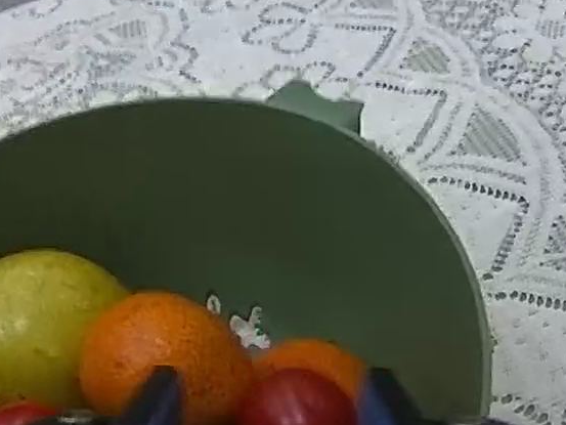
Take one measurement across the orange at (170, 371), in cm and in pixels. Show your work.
Actual size ≈ 4.3 cm
Edge pixels: (92, 324), (235, 410)
Size in pixels = sqrt((235 - 92)^2 + (410 - 324)^2) = 167 px
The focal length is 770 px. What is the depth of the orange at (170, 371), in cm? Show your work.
Depth = focal length * actual size / size in pixels = 770 * 4.3 / 167 = 19.8 cm
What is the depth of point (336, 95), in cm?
36.5
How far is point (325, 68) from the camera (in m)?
0.39
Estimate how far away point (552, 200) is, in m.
0.29
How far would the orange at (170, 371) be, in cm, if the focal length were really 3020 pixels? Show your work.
Depth = focal length * actual size / size in pixels = 3020 * 4.3 / 167 = 77.8 cm
